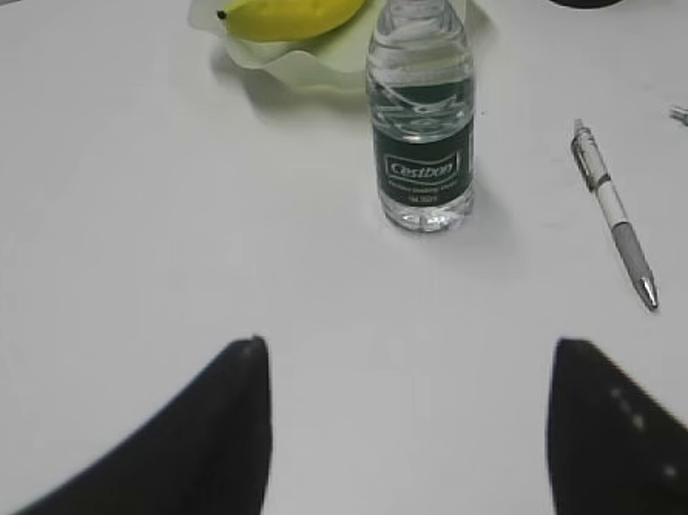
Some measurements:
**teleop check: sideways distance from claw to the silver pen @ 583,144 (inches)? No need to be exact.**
From here, 5 in right.

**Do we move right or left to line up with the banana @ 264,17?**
That's left.

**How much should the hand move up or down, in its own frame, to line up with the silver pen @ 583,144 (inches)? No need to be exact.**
It's 3 in down in the gripper's frame.

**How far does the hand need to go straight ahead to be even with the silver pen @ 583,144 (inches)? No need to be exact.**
15 in.

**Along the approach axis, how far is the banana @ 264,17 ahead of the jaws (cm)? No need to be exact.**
43 cm.

